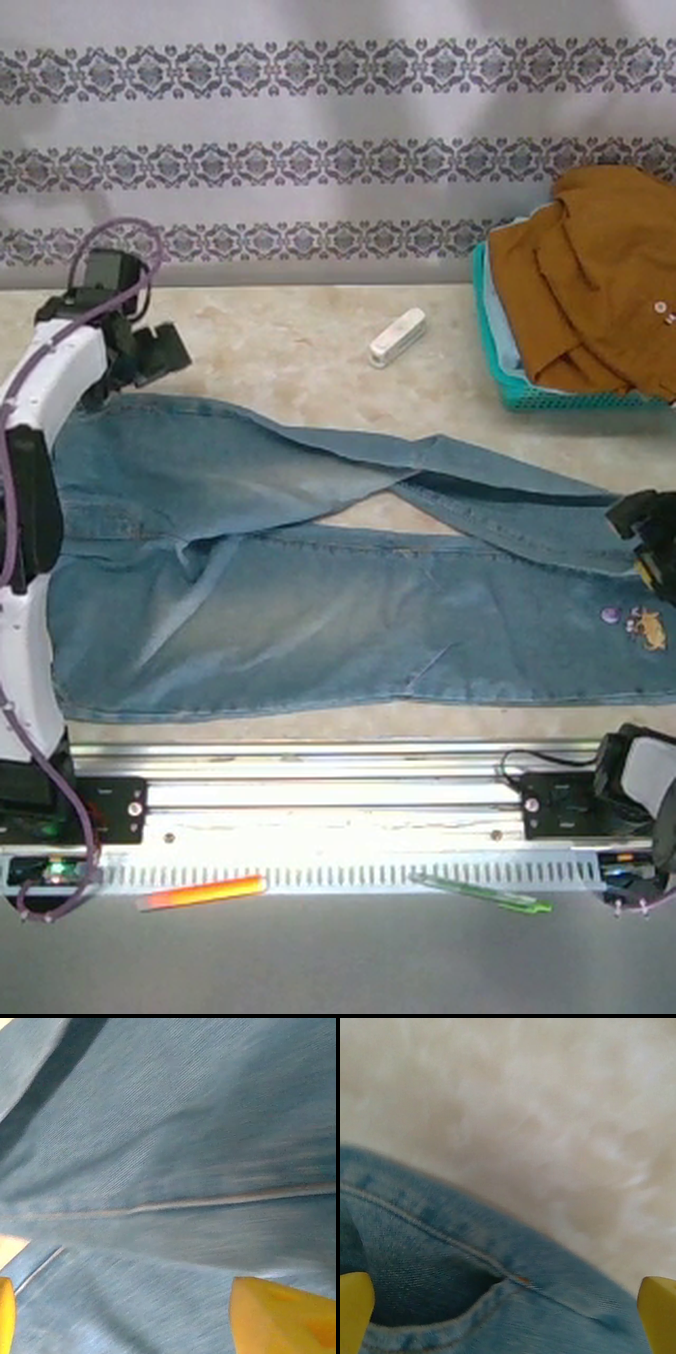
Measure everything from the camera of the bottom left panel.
What forward advance puts the fingertips level with the trousers seen at (x=215, y=1092)?
A) 4.8cm
B) 10.4cm

B

To center the gripper on the trousers seen at (x=215, y=1092), go left or right?
A) right
B) left

A

